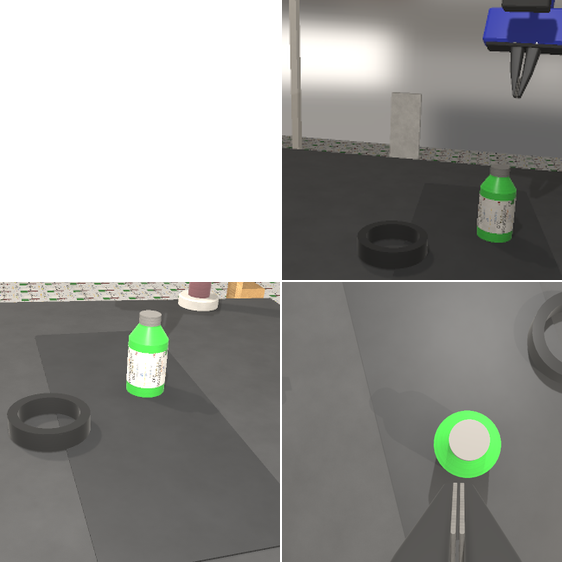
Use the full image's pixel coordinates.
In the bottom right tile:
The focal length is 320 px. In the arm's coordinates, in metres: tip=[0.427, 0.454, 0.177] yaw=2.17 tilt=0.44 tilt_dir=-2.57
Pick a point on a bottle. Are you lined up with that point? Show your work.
Bottle: pixel (467, 444)
Where the gripper would land: (455, 479)
Error right in the picture ≈ 0.008 m
Error up in the picture ≈ 0.029 m
Picture right, in the arm's axes = (cos(yaw), sin(yaw)) = (cos(2.17), sin(2.17)) = (-0.564, 0.826)
Picture up, in the arm's axes = (-sin(yaw), cos(yaw)) = (-0.826, -0.564)
Move = error right × picture right + error up × picture up = 0.008 × (-0.564, 0.826) + 0.029 × (-0.826, -0.564) = (-0.028, -0.010) m
New position = tip + move = (0.427, 0.454) + (-0.028, -0.010) = (0.399, 0.444) m
Distance to move = √((-0.028)² + (-0.010)²) = 0.030 m
Lined up (within 0.02 m)? 0.030 ≥ 0.02, so no
